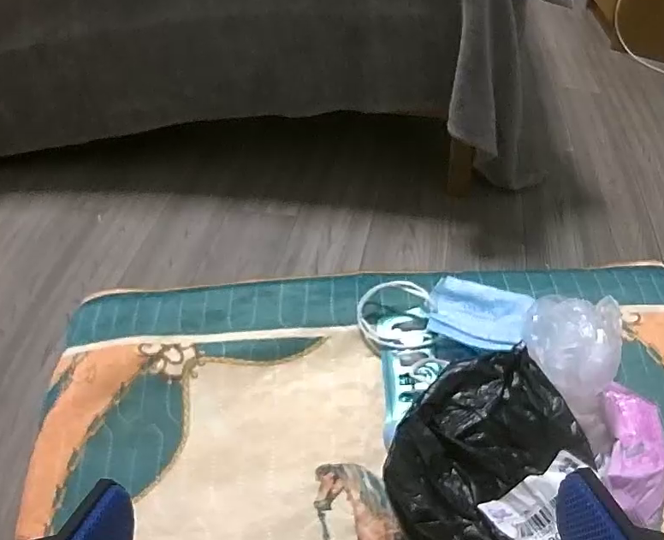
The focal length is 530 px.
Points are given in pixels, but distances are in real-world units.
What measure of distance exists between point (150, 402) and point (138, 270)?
0.474 meters

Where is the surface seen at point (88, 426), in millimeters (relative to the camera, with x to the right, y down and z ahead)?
(-172, 106, 331)

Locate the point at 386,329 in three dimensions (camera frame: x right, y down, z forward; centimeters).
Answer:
(3.8, 4.1, 36.3)

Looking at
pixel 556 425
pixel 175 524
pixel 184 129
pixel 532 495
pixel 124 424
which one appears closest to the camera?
pixel 532 495

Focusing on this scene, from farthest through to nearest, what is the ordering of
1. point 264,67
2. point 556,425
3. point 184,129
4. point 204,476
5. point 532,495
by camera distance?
point 184,129, point 264,67, point 204,476, point 556,425, point 532,495

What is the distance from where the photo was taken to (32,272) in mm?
802

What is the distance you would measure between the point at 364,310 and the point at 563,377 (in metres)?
0.157

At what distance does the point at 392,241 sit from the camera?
0.780 meters

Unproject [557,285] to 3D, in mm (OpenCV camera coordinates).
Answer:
(172, 9, 377)

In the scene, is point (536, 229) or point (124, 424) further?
point (536, 229)

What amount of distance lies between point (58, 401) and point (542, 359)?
1.086 ft

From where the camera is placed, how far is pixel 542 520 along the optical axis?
8.51 inches

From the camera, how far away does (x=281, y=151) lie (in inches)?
37.94

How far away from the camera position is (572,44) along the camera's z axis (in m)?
1.364

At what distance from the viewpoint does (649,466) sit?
0.747 ft

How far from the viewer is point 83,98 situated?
0.862 m

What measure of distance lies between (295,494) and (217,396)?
89mm

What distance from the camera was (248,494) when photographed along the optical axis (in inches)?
11.77

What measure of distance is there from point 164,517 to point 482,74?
61.2 cm

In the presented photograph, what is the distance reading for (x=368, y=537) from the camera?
0.906 ft

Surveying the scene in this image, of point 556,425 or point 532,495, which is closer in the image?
point 532,495

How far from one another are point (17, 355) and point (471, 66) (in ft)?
2.469

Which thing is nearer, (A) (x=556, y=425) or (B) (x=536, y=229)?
(A) (x=556, y=425)
